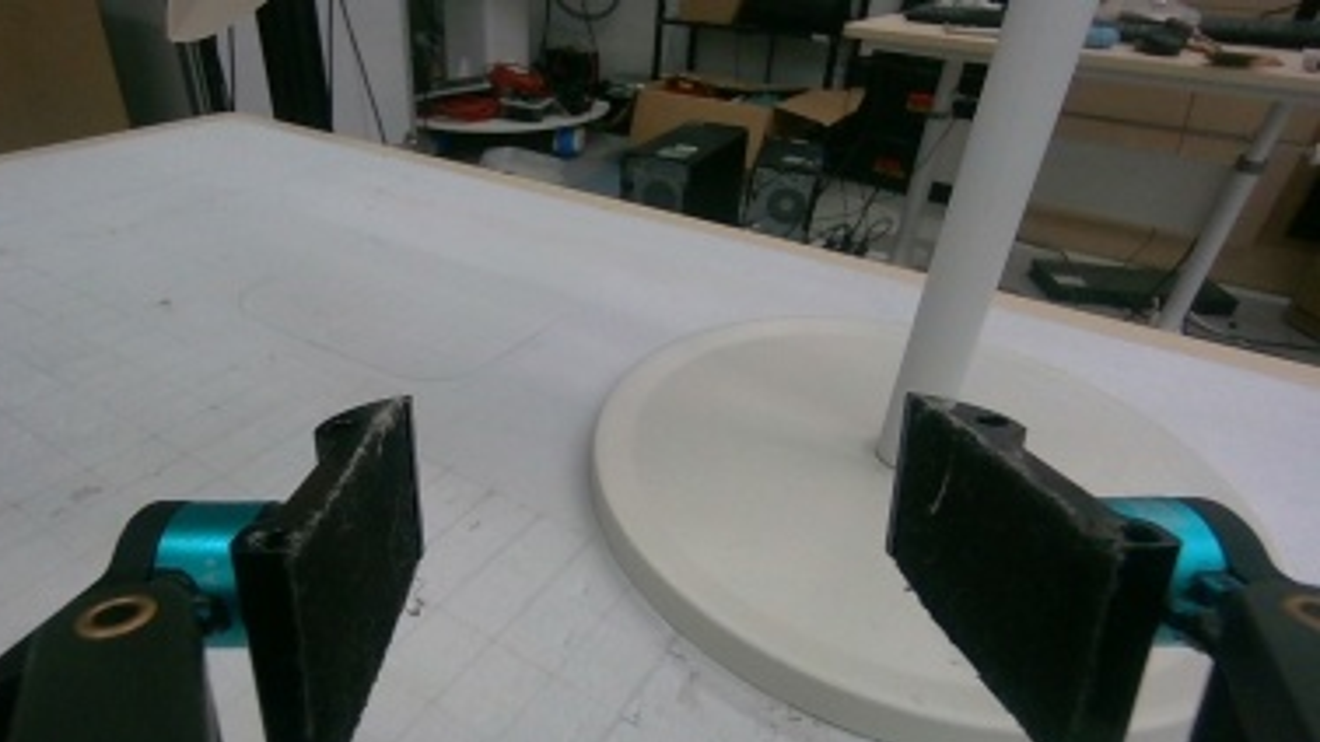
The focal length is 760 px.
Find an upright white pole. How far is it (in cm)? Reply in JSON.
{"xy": [985, 211], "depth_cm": 20.1}
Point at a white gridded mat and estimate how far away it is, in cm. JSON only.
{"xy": [99, 299], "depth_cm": 36.2}
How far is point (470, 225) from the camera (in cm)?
45.6
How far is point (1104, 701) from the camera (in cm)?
7.2
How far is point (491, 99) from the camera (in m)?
2.821
